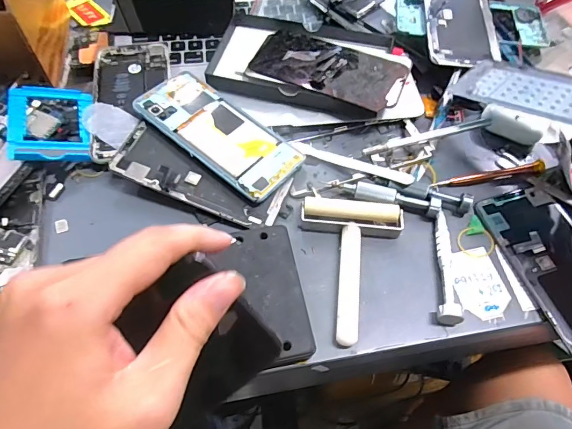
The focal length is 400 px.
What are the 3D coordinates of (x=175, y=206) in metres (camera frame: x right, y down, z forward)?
(-0.097, -0.005, 0.354)

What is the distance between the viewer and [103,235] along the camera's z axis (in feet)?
1.120

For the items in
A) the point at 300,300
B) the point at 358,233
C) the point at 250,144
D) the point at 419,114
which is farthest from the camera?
the point at 419,114

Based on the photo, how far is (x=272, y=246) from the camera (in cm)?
31.9

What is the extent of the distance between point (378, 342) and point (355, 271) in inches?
2.25

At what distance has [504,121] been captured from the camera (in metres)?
0.394

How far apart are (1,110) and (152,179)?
0.161 meters

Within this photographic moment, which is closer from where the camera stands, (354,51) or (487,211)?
(487,211)

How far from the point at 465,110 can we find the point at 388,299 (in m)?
0.225

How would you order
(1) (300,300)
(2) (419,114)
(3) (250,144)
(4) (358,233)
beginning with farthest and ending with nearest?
(2) (419,114) → (3) (250,144) → (4) (358,233) → (1) (300,300)

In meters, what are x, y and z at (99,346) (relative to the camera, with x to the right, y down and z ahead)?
(-0.072, 0.052, 0.151)

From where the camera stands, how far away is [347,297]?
0.304 metres

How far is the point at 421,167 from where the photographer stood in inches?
14.56

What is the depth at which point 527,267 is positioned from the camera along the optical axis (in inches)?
12.69

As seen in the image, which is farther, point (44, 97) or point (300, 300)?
point (44, 97)

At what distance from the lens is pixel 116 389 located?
0.150 meters

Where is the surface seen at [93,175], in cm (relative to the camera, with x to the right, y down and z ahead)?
(-17.8, -3.4, 37.4)

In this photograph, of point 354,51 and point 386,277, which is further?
point 354,51

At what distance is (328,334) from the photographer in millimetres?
294

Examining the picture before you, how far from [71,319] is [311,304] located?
191mm

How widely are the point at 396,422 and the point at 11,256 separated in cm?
81.9

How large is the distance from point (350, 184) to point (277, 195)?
65mm

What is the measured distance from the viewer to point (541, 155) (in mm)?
400
